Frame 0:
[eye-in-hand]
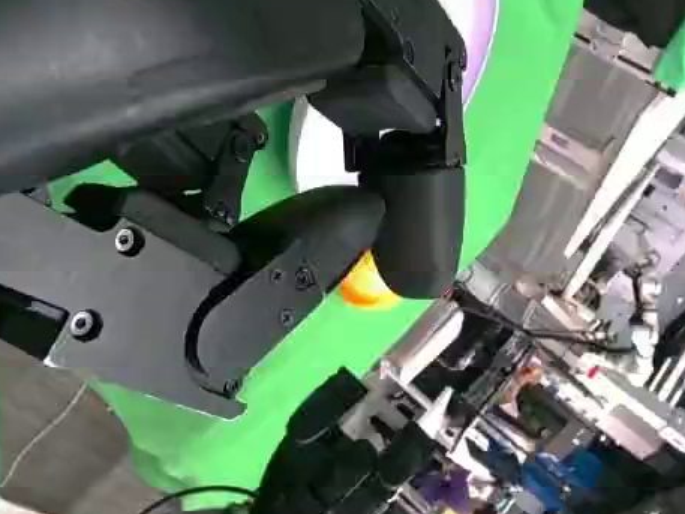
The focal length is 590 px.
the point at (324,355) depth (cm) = 63.4
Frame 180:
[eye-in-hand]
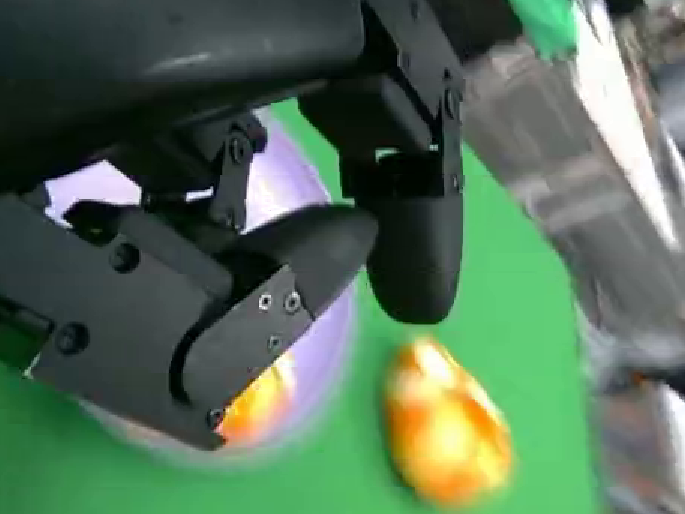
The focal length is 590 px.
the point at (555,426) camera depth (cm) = 55.4
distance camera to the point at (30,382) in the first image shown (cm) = 132.4
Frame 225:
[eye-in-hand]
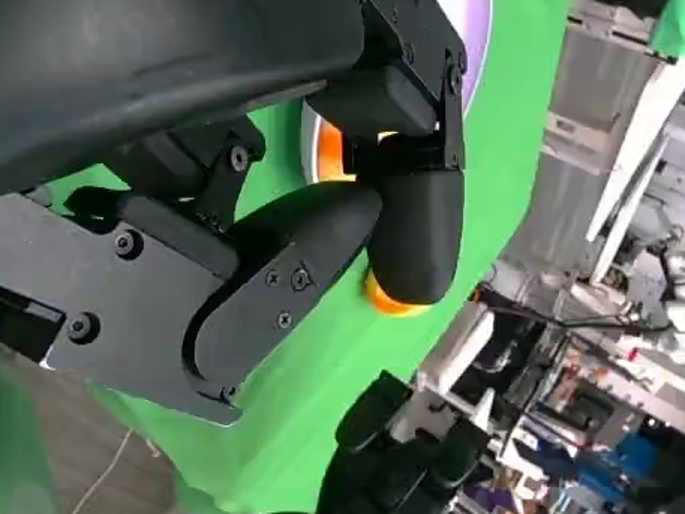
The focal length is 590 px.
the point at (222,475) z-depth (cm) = 47.9
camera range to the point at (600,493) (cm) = 471.7
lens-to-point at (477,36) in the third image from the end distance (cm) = 43.3
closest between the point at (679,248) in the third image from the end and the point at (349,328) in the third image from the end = point at (349,328) in the third image from the end
